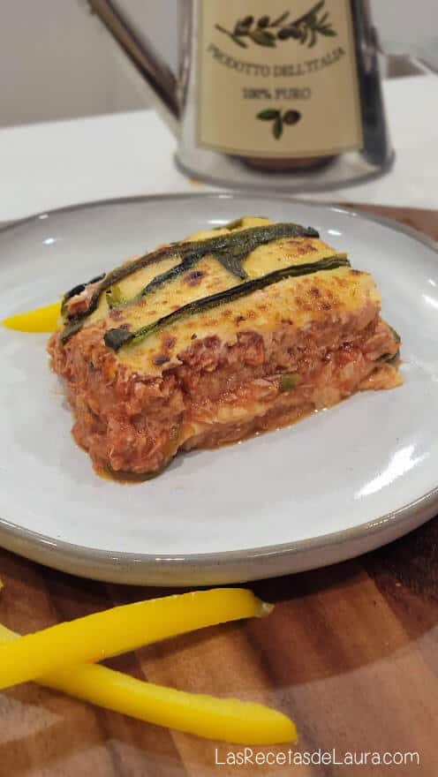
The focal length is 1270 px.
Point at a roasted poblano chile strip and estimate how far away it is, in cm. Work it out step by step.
Location: (194, 255)
Opposite edges: (64, 299), (311, 227)
Apparent size = sqrt((311 - 64)**2 + (299 - 227)**2) = 257 px
Actual size ~ 9.9 cm
Depth = focal length * actual size / apparent size = 1270 * 9.9 / 257 = 48.9 cm
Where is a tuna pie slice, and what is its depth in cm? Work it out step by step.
Location: (218, 343)
Opposite edges: (67, 386), (377, 296)
Apparent size = sqrt((377 - 67)**2 + (386 - 296)**2) = 323 px
Actual size ~ 11.8 cm
Depth = focal length * actual size / apparent size = 1270 * 11.8 / 323 = 46.4 cm
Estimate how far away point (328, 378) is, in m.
0.476
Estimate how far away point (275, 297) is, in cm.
46.2
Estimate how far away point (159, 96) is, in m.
0.649
